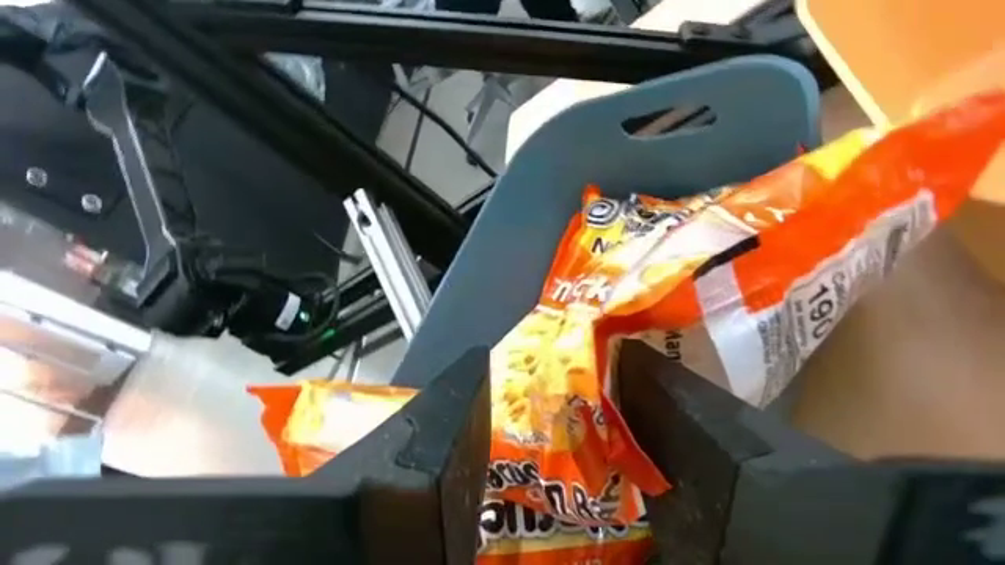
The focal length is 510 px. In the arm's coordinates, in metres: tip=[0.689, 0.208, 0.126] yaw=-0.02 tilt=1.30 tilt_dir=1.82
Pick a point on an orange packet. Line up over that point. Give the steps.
Orange packet: at (542, 399)
Where the gripper would land: (551, 370)
Error right in the image ≈ -0.002 m
Error up in the image ≈ -0.008 m
Image right, in the arm's axes = (cos(yaw), sin(yaw)) = (cos(-0.02), sin(-0.02)) = (1.000, -0.020)
Image up, in the arm's axes = (-sin(yaw), cos(yaw)) = (0.020, 1.000)
Move = error right · image right + error up · image up = -0.002 · (1.000, -0.020) + (-0.008) · (0.020, 1.000) = (-0.002, -0.008) m
Goal = tip + move = (0.689, 0.208) + (-0.002, -0.008) = (0.687, 0.200) m
Length of the move = √((-0.002)² + (-0.008)²) = 0.008 m
Lined up before the move (within 0.02 m)? 0.008 < 0.02, so yes
